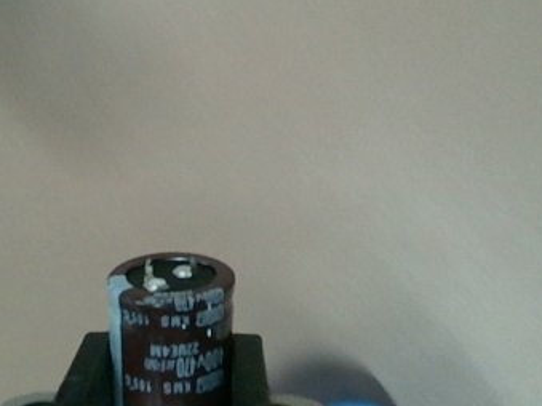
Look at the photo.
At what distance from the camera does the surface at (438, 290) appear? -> That's 320 mm.
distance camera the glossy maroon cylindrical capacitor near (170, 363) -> Estimated at 135 mm.
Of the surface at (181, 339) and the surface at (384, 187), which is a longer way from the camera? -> Probably the surface at (384, 187).
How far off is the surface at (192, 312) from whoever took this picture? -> About 134 mm from the camera.
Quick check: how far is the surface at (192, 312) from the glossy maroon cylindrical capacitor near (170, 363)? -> ~13 mm
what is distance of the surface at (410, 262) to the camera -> Roughly 316 mm.
